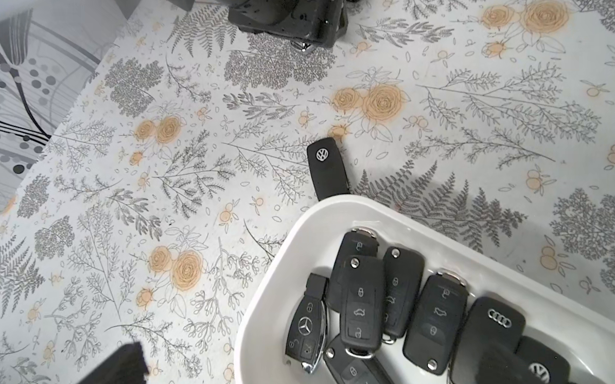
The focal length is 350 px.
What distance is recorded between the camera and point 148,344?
14.43 inches

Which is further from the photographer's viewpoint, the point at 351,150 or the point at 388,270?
the point at 351,150

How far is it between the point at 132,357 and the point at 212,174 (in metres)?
0.327

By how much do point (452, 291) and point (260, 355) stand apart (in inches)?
6.15

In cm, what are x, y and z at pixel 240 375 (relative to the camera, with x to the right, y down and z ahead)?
(-4.7, 12.1, 25.5)

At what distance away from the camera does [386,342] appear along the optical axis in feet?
0.915

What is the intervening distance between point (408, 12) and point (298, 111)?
16.5cm

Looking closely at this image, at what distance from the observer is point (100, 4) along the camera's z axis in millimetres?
589

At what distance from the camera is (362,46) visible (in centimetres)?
39.1

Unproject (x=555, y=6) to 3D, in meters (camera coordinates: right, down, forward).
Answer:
(0.244, -0.170, 0.327)

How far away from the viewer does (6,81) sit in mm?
524

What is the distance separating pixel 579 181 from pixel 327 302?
224 millimetres

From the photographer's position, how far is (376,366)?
27.3 centimetres

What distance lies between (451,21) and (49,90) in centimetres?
62.6

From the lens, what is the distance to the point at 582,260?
26.1 cm

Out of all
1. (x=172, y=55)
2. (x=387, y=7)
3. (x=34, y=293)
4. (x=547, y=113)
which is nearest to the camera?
(x=547, y=113)

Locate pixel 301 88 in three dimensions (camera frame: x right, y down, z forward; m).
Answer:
(-0.006, -0.115, 0.402)

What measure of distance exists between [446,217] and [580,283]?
0.331ft

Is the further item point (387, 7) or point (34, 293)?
point (34, 293)

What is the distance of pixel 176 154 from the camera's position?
1.435 feet

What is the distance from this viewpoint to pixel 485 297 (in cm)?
25.6

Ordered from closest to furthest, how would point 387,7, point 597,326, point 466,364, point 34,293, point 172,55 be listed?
point 597,326
point 466,364
point 387,7
point 34,293
point 172,55
